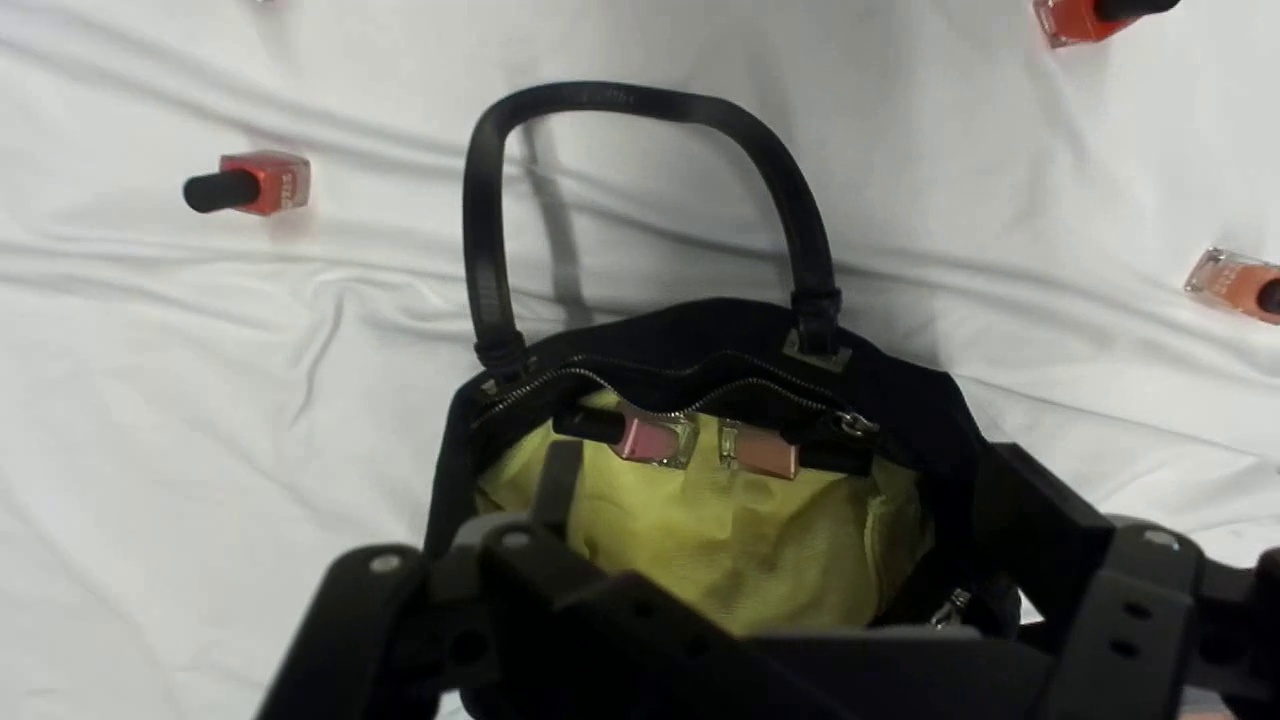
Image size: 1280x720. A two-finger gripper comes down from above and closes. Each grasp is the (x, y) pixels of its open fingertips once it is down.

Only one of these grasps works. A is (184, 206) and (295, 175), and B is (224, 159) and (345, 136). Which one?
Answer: A

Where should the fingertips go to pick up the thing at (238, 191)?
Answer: [[221, 139], [263, 231]]

